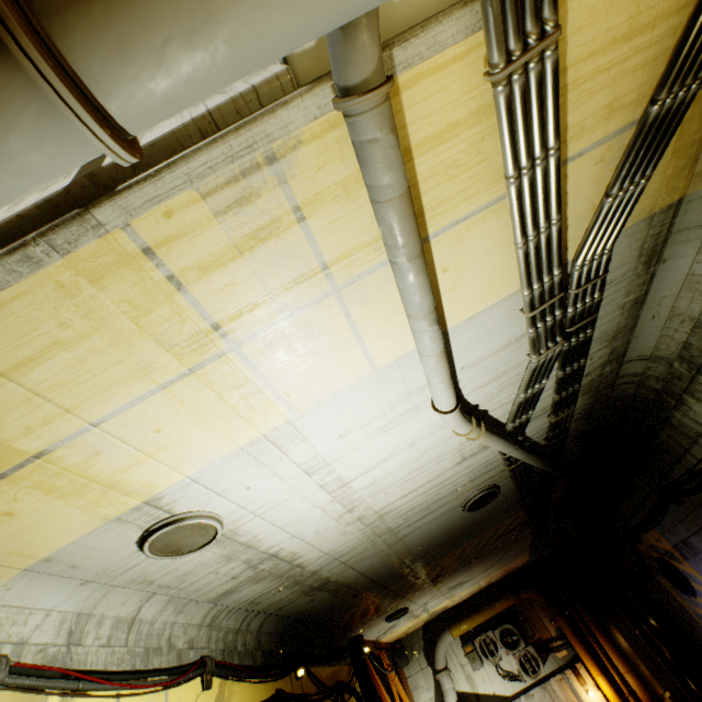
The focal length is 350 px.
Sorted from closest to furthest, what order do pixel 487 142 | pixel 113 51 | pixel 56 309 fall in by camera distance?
1. pixel 113 51
2. pixel 56 309
3. pixel 487 142

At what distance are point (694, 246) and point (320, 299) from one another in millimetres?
4307

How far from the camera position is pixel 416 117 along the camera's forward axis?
2.10 metres

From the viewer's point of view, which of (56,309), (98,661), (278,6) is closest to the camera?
(278,6)

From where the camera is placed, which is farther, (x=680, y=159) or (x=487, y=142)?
(x=680, y=159)

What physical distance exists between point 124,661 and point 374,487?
140 inches

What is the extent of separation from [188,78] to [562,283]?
3395 mm

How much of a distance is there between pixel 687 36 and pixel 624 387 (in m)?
5.16

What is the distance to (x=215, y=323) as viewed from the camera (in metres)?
2.45

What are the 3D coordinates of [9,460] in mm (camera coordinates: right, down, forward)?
(-2458, 785, 2525)

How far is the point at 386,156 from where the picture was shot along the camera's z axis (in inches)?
74.7

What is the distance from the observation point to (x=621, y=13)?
2162mm

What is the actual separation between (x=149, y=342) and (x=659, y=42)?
157 inches

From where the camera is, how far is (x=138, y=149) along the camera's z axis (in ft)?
4.84

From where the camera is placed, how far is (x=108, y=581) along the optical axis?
13.0 feet

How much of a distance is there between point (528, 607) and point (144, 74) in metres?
18.4

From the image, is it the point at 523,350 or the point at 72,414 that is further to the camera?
the point at 523,350

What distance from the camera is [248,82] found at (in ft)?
6.30

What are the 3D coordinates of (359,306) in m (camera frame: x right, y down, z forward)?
(0.07, -0.36, 2.83)

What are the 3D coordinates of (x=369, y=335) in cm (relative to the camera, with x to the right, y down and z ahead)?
(16, -14, 307)

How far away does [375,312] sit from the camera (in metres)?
2.94

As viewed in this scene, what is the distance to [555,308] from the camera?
3.65m

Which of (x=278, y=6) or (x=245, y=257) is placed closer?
(x=278, y=6)
